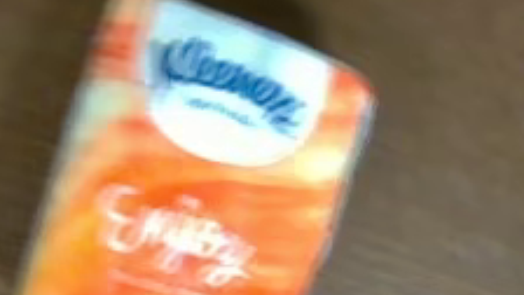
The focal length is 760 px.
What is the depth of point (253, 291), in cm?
15.1
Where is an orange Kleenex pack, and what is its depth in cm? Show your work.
Location: (216, 127)
Opposite edges: (58, 164), (325, 251)
Span in the image = sqrt((325 - 58)^2 + (251 - 164)^2) = 281 px
Real span ≈ 5.5 cm
Depth = focal length * real span / span in the image = 760 * 5.5 / 281 = 14.9 cm
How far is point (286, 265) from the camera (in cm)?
15.2
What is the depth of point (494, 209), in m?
0.183
